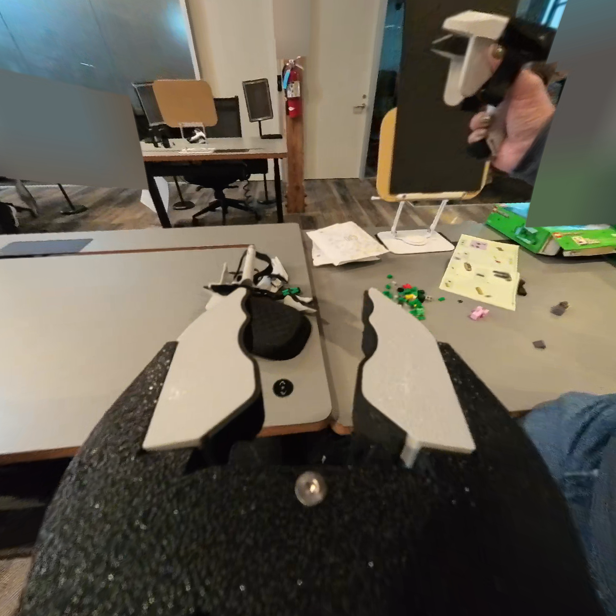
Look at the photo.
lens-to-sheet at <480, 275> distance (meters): 0.7
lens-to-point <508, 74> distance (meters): 0.3
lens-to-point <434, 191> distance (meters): 0.8
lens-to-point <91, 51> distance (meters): 2.9
